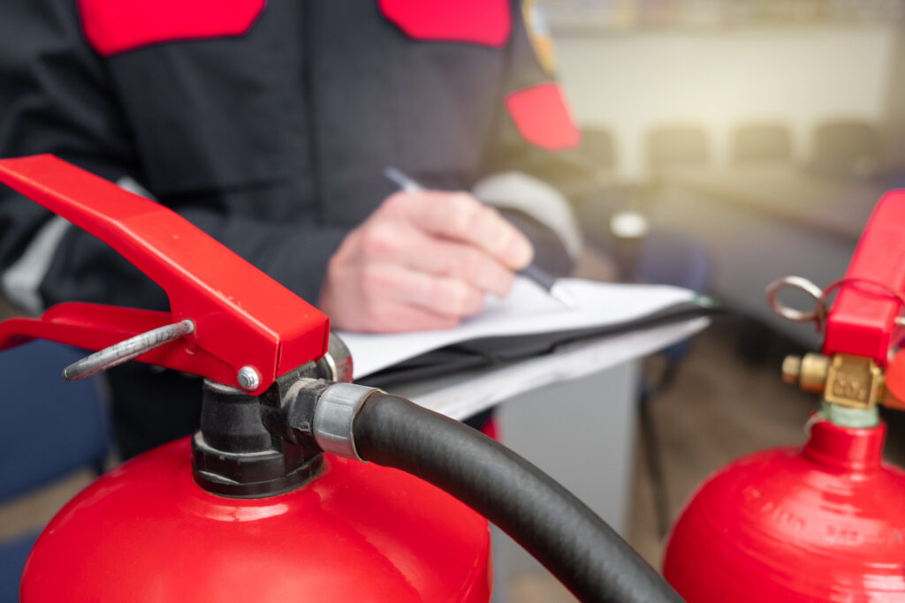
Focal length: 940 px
the metal hose coupling length estimate (centimetres): 2.6
the metal hose coupling depth (centimetres): 34.4
the pen longest visible dimension (centimetres): 13.9
the pen measured width (centimetres): 0.9
further back: the pen or the metal safety pin located at (126, 350): pen
distance the pen located at (525, 271) to the white paper sheet located at (520, 317) (centimetres): 2.7
